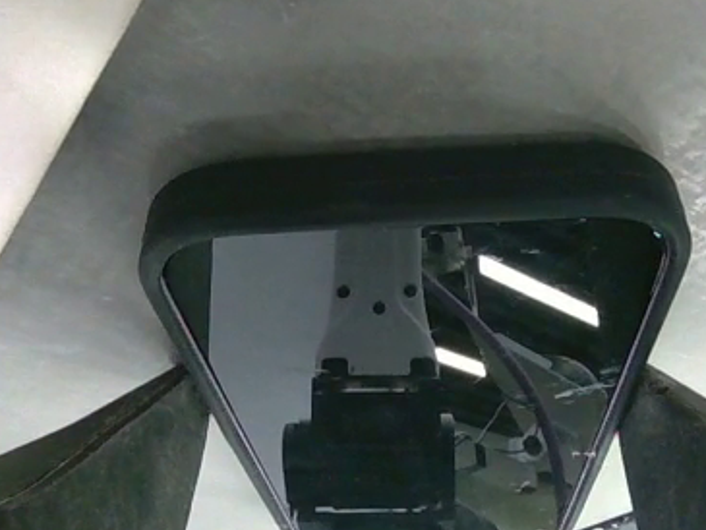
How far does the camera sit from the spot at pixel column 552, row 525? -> About 17.9 centimeters.
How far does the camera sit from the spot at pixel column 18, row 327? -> About 13.4 centimeters.
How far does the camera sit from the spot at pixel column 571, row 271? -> About 10.4 centimeters.
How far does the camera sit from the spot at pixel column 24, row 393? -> About 15.5 centimeters.
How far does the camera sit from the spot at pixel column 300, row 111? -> About 9.4 centimeters.
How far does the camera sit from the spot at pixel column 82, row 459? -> About 9.8 centimeters.
